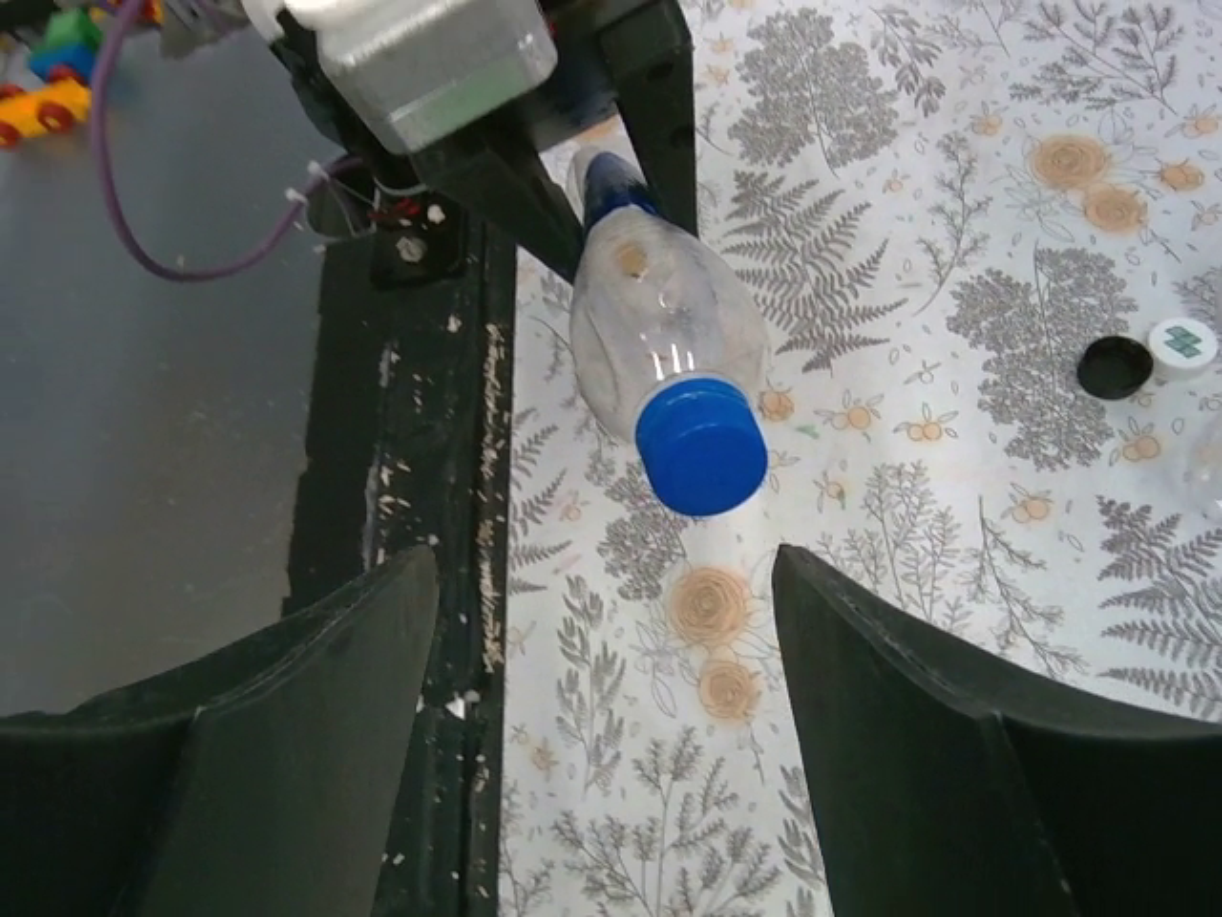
Edge to edge, the blue cap near column 701, row 447 spans 2.8 centimetres.
Straight-line distance, the blue cap near column 701, row 447 to the black cap near column 1117, row 363: 30.4 centimetres.
Of the two, the blue cap near column 701, row 447 and the dark blue label, the farther is the dark blue label.
